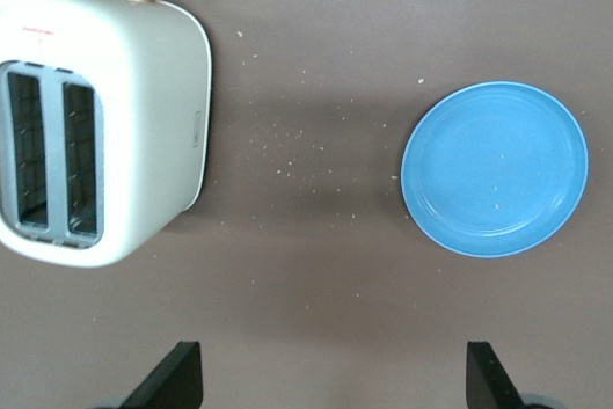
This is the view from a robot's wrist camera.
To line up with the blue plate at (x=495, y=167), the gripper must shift right.
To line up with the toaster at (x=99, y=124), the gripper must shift left.
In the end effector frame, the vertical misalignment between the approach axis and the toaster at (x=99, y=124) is 4 in up.
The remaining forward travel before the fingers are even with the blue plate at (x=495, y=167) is 13 in.
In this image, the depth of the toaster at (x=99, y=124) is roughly 13 in.
